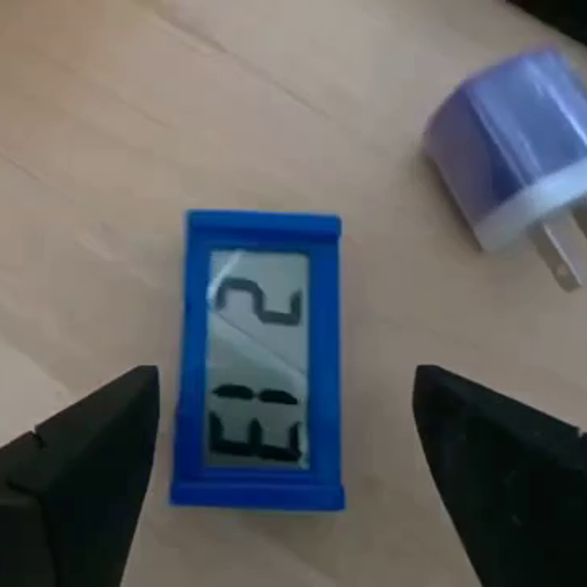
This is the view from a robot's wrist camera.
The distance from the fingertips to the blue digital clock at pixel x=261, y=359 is 0.7 cm.
